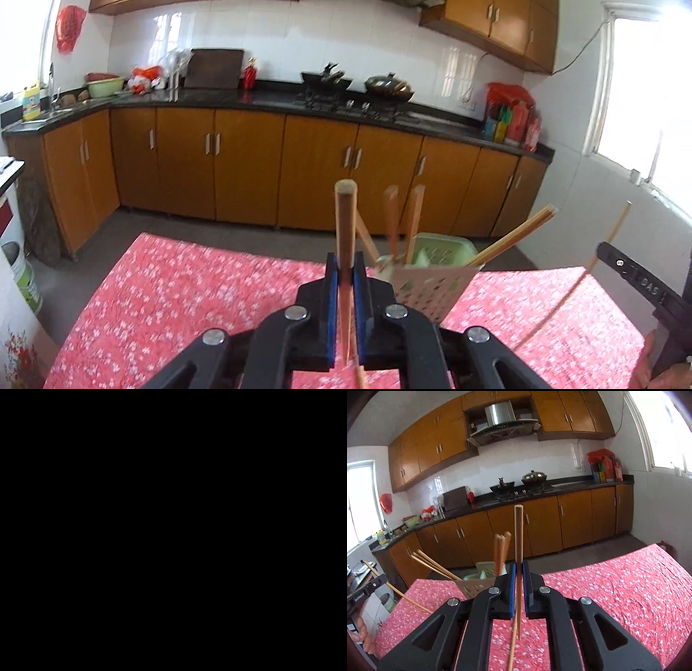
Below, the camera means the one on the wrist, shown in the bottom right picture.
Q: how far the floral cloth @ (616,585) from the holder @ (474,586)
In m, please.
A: 0.415 m.
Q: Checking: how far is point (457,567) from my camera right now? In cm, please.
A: 170.2 cm.
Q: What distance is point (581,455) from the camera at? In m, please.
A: 1.644 m.
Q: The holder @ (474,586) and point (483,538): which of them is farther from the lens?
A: Point (483,538).
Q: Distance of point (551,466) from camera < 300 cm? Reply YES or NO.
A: YES.
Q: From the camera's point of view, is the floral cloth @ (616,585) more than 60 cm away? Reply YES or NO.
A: NO.
